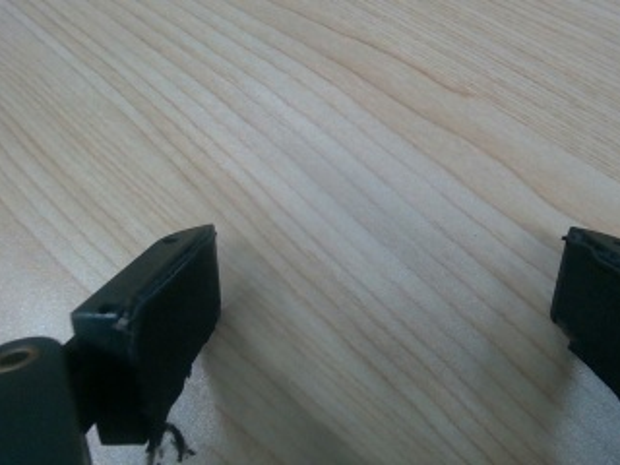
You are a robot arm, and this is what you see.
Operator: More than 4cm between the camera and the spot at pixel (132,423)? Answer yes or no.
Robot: Yes.
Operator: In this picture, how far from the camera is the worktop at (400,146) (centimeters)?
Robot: 12.6cm.
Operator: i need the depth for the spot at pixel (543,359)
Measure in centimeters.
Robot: 9.5cm.
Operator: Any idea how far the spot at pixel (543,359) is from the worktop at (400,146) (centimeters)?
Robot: 7.0cm.
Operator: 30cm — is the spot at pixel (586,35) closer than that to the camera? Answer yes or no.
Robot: Yes.
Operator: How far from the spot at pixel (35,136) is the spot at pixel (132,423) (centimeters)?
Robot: 10.9cm.
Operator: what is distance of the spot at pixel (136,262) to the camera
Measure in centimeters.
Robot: 7.8cm.
